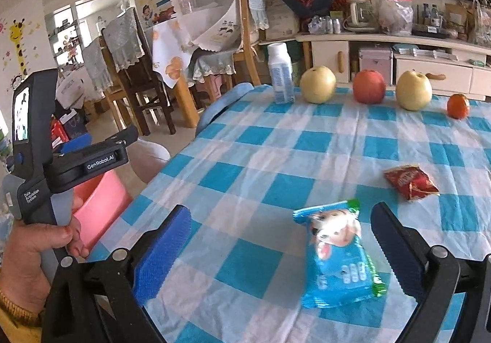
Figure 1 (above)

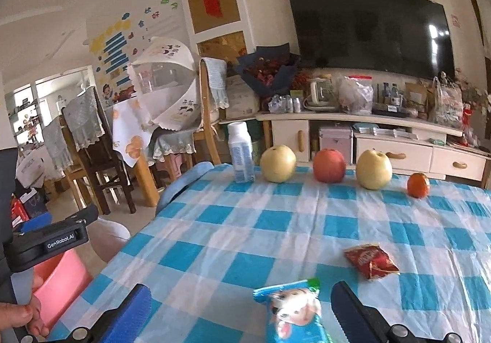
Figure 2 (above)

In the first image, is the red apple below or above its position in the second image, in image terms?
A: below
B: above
B: above
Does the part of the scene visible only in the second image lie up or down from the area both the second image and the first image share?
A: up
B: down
A: up
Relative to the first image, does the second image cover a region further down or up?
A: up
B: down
A: up
